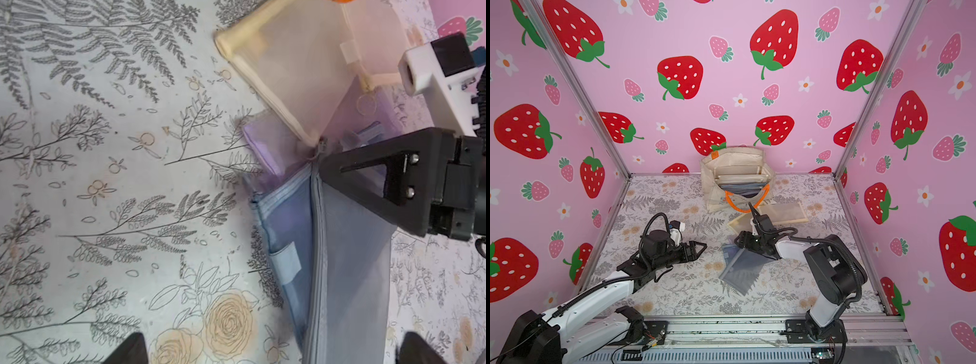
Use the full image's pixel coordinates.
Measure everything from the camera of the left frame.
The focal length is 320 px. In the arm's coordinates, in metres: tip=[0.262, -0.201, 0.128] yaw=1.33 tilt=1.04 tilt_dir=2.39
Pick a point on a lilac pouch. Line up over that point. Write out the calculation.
Lilac pouch: at (262, 144)
Going straight down, the gripper lands at: (140, 323)
Offset right in the image ≈ 0.078 m
Offset up in the image ≈ 0.124 m
Image right, in the arm's axes = (cos(yaw), sin(yaw)) = (cos(1.33), sin(1.33)) = (0.238, 0.971)
Image up, in the arm's axes = (-sin(yaw), cos(yaw)) = (-0.971, 0.238)
Move = offset right · image right + offset up · image up = 0.078 · (0.238, 0.971) + 0.124 · (-0.971, 0.238) = (-0.102, 0.105) m
New position = tip + move = (0.262, -0.201) + (-0.102, 0.105) = (0.160, -0.096) m
Distance to move = √((-0.102)² + 0.105²) = 0.146 m
Lined up before the move (within 0.02 m)? 0.146 ≥ 0.02, so no
